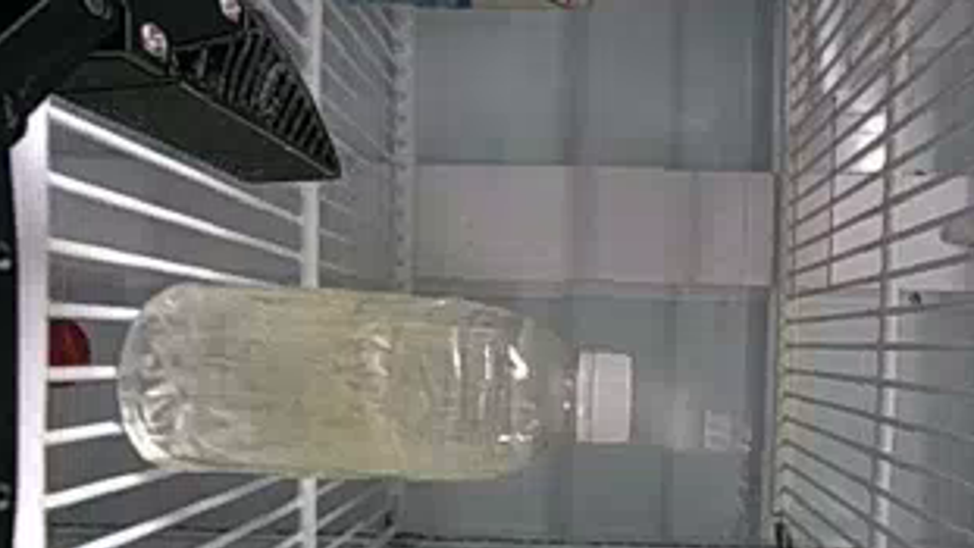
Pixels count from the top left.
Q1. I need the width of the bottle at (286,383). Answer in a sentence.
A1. The width across the bottle at (286,383) works out to 5.7 cm.

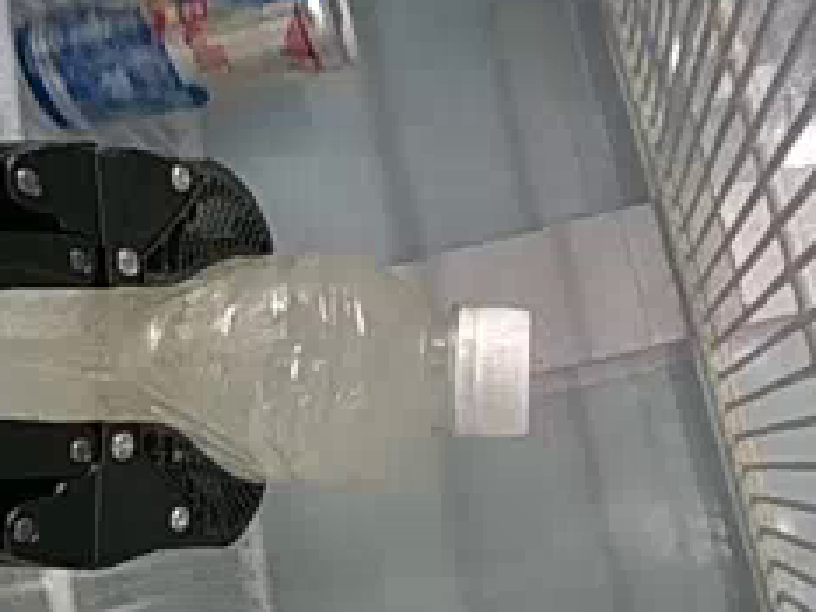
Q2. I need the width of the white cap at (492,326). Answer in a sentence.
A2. The width across the white cap at (492,326) works out to 1.5 cm.

